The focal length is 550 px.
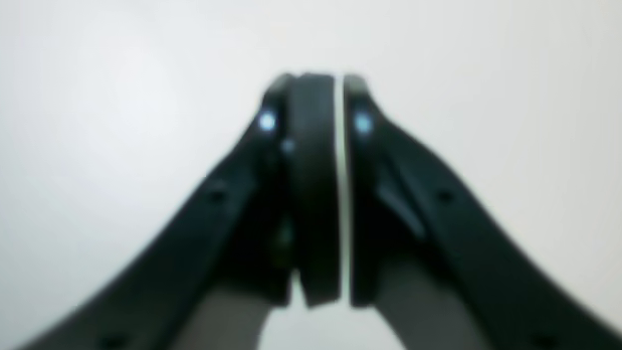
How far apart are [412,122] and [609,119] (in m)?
0.153

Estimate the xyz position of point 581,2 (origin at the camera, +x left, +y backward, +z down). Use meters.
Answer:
(-0.212, -0.416, -0.135)

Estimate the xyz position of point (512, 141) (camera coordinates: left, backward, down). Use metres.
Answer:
(-0.134, -0.357, -0.022)

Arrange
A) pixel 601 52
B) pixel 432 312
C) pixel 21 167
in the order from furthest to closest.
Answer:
pixel 601 52
pixel 21 167
pixel 432 312

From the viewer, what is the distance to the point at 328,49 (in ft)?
1.149

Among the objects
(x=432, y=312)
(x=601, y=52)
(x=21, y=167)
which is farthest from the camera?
(x=601, y=52)

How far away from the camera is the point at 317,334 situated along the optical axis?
0.952ft

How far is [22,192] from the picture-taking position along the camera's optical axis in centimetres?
28.4

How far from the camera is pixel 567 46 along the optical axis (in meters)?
0.396

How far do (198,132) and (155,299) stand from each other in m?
0.254

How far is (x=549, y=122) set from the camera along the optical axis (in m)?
0.368

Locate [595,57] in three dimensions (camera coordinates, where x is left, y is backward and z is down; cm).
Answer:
(-21.3, -39.8, -8.7)

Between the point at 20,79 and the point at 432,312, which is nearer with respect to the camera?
the point at 432,312

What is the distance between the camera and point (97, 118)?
304 millimetres

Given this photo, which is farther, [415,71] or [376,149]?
[415,71]

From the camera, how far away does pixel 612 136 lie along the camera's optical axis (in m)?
0.376

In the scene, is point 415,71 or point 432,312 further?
point 415,71

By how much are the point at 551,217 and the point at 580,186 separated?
0.114 ft

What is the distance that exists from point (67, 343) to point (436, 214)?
0.049 meters

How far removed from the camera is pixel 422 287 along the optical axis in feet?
0.268

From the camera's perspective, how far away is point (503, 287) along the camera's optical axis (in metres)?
0.066

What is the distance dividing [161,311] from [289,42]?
298 millimetres

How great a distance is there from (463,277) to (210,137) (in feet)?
0.852
